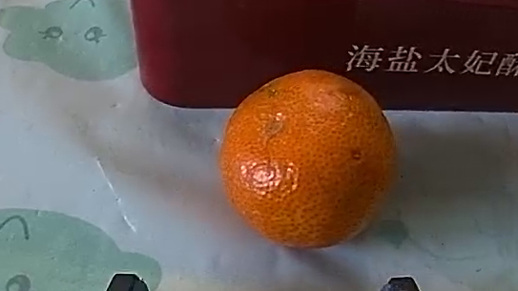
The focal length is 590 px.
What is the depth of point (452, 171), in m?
0.161
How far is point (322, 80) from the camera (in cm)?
13.4
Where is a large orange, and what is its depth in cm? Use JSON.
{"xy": [307, 151], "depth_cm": 12.3}
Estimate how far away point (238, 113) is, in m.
0.138
